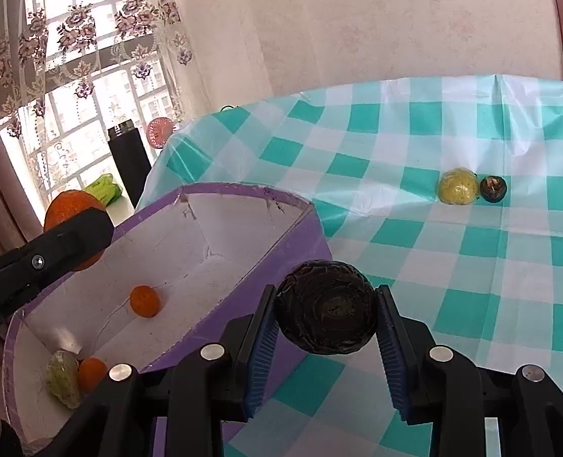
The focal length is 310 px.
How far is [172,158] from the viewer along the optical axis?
0.438m

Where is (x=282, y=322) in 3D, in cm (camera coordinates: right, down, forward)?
(0.0, 3.6, 11.4)

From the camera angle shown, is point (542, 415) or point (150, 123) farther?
point (150, 123)

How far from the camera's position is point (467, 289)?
265 mm

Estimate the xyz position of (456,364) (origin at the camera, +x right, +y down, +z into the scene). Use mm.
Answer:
(45, 37, 67)

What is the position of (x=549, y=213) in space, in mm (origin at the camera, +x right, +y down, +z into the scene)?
(346, -16, 296)

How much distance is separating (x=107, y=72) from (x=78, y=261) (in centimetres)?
111.9

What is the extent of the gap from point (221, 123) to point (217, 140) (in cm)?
3.0

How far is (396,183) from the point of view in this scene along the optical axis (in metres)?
0.434

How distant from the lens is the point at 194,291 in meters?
0.405

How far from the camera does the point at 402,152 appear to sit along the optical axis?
46.6cm

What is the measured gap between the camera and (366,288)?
0.367 ft

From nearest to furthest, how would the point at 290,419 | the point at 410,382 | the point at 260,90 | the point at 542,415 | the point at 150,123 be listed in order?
the point at 542,415 < the point at 410,382 < the point at 290,419 < the point at 150,123 < the point at 260,90

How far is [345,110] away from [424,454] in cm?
53.3

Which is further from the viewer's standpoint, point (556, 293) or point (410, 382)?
point (556, 293)

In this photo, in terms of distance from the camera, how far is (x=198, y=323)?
17.2cm

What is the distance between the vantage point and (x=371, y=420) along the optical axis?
19.5 centimetres

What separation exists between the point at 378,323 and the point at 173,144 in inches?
16.45

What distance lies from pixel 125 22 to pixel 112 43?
0.086 meters

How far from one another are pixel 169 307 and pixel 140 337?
58 millimetres

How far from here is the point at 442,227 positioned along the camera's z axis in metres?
0.361

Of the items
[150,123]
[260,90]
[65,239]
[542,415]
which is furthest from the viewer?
[260,90]

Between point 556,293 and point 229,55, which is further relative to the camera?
point 229,55
